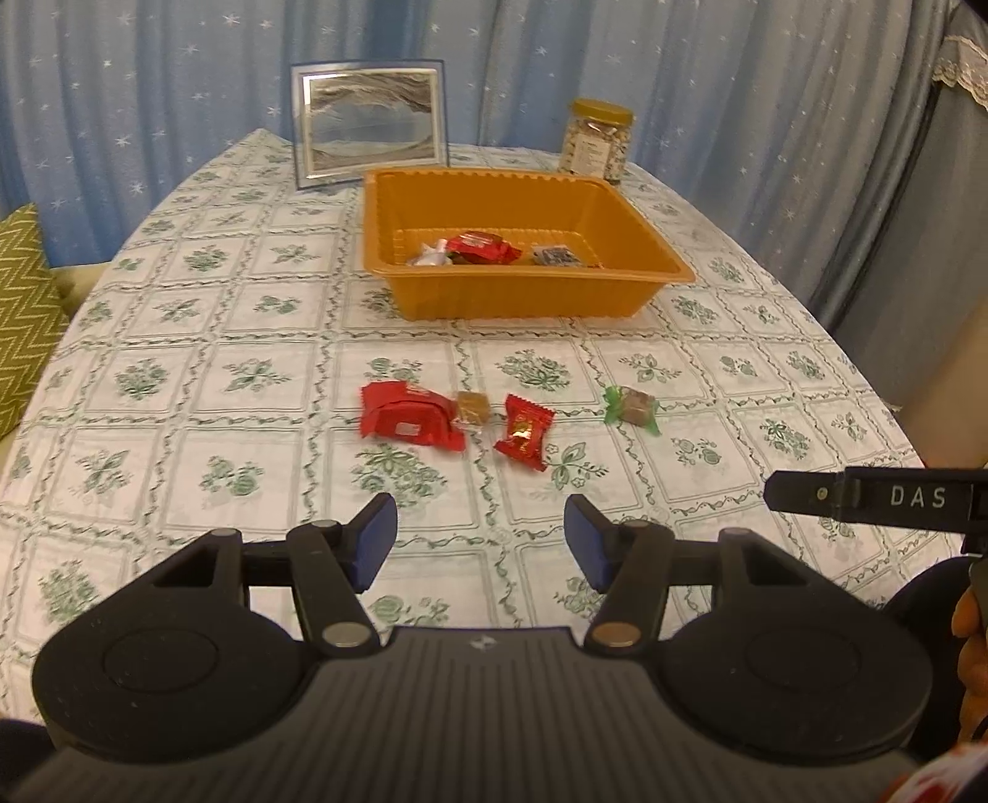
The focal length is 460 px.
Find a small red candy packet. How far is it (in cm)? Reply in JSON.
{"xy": [420, 416], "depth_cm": 26.4}
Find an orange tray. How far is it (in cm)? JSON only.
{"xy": [413, 207], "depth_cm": 45.1}
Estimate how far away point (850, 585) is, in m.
0.217
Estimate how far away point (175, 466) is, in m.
0.233
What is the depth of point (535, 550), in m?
0.233
